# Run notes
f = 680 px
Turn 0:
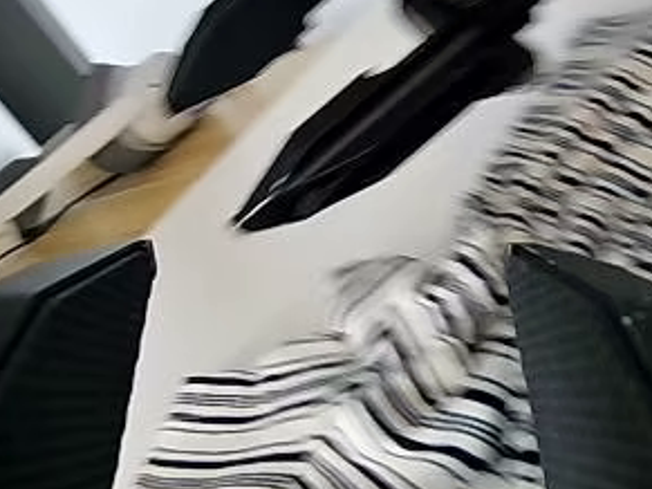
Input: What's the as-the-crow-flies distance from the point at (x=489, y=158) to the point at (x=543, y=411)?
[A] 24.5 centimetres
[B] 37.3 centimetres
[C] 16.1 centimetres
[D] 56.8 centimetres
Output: A
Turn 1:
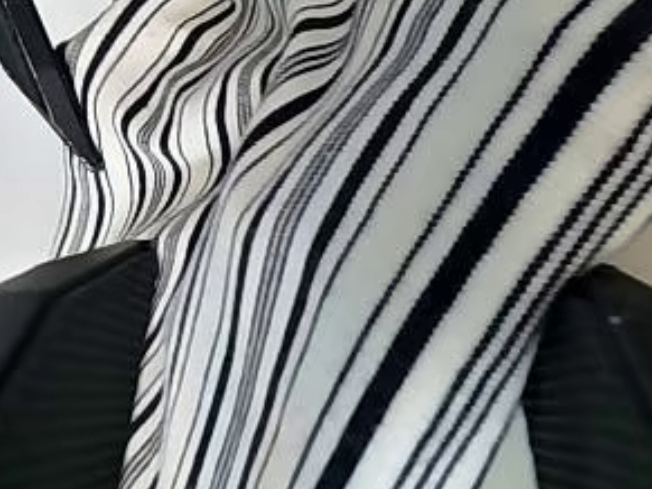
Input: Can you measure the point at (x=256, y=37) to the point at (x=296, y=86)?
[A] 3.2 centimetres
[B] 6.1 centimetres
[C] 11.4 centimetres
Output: A
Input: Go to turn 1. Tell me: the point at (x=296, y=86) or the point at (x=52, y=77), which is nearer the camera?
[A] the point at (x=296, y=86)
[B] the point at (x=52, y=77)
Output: A
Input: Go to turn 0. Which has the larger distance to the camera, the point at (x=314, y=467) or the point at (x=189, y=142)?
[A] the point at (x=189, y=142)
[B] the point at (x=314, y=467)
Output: A
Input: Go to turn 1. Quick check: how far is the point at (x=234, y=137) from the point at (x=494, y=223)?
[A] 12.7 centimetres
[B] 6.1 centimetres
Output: A
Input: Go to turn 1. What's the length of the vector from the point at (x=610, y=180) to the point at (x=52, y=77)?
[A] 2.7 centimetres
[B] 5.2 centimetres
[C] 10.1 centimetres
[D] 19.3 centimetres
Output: D
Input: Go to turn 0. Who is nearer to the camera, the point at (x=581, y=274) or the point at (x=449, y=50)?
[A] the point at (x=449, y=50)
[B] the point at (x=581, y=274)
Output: B
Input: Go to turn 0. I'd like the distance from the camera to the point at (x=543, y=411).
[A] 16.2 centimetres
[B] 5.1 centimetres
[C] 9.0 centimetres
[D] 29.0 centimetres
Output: C
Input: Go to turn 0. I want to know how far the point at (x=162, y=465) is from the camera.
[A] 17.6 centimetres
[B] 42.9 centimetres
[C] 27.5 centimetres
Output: C
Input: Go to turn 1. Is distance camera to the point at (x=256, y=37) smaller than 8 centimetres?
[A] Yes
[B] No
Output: B
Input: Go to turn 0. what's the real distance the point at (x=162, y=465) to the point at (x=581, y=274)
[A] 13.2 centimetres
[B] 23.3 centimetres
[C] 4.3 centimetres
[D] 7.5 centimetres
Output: B
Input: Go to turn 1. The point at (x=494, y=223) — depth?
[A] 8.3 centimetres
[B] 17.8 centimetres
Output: A
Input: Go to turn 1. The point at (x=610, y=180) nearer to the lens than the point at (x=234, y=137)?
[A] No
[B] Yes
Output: B
